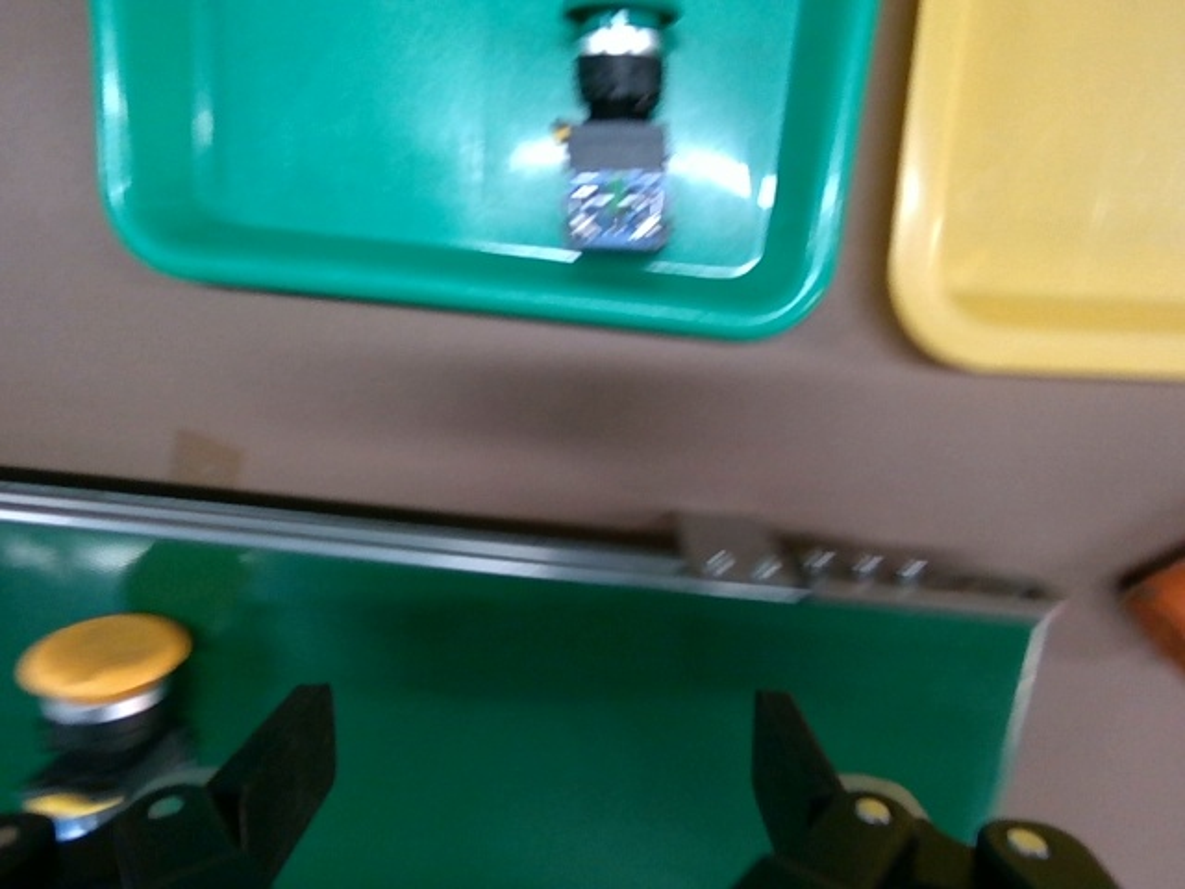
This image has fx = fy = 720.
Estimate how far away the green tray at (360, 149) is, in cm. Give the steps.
Real size ≈ 25.3 cm
Edges: (100, 169), (848, 169)
Size in the image = 848 − 100 = 748 px
Distance from the camera = focal length × real size ÷ size in the image = 720 × 25.3 ÷ 748 = 24.4 cm
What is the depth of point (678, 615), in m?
0.22
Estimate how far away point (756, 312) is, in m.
0.24
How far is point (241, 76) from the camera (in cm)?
25.7
